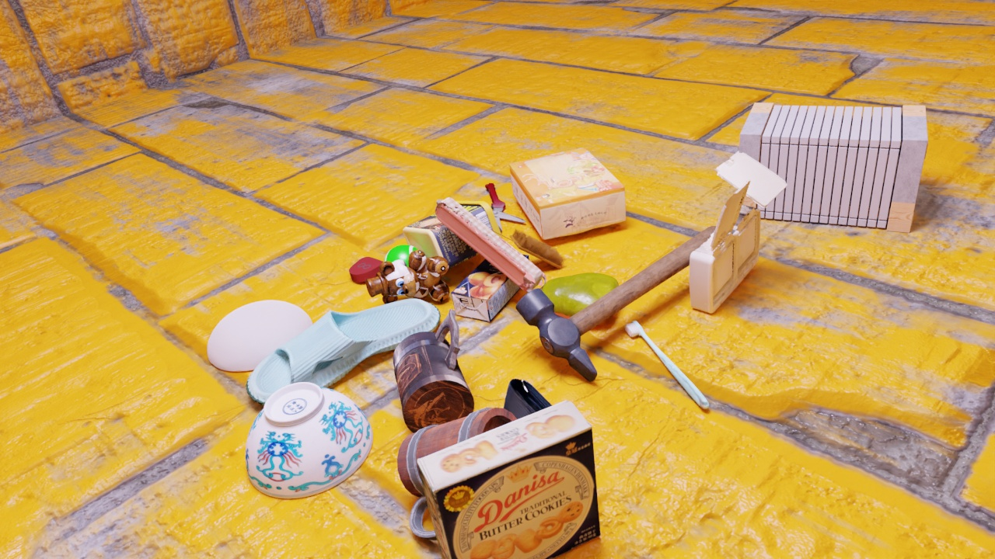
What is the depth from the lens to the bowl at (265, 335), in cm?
101.5
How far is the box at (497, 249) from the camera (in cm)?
100.3
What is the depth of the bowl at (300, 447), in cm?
79.8
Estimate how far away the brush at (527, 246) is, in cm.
106.9
